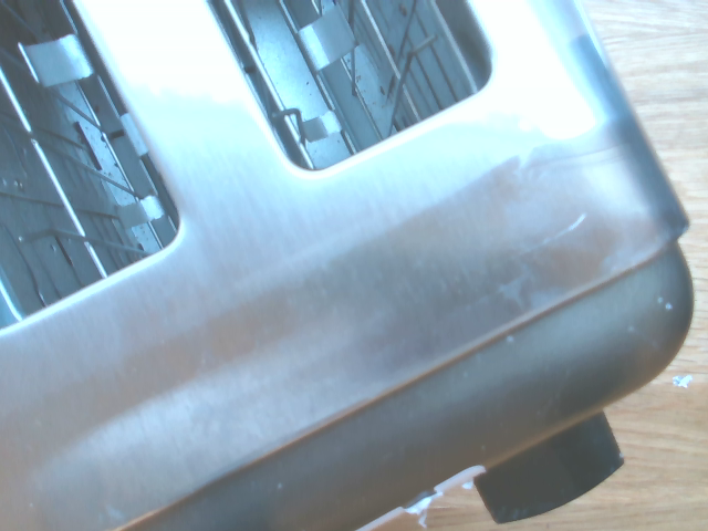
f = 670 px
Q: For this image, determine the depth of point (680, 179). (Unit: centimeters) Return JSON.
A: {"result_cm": 29.4}
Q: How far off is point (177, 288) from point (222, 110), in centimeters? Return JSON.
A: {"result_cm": 2.9}
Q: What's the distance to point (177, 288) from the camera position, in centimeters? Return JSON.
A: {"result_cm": 10.6}
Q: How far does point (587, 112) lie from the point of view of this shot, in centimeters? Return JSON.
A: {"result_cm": 11.0}
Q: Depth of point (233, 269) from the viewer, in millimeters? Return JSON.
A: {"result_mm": 106}
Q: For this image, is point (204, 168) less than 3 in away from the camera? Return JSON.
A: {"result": false}
